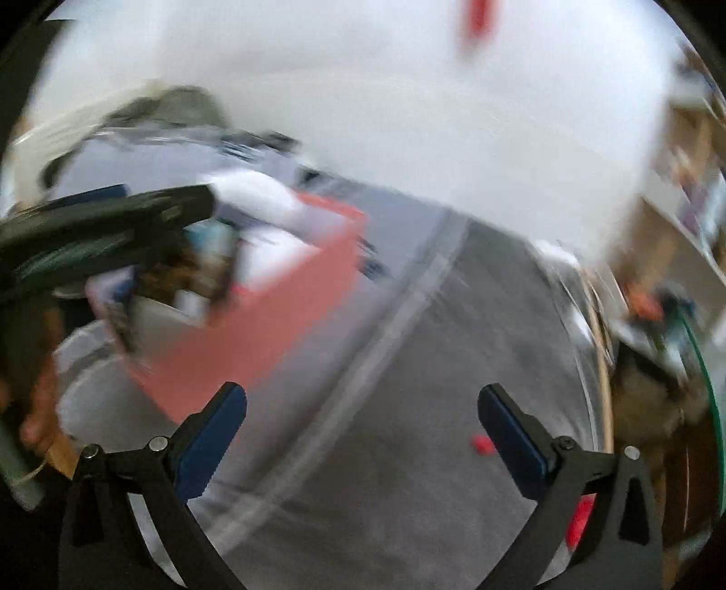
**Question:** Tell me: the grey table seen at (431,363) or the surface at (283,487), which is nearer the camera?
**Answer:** The surface at (283,487).

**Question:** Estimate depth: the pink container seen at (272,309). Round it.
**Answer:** 26 centimetres.

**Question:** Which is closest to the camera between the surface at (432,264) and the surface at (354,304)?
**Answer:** The surface at (354,304).

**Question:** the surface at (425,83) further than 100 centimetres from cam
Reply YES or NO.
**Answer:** NO.

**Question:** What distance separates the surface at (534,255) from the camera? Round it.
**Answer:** 50 centimetres.

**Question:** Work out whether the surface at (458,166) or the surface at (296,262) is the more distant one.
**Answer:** The surface at (458,166).

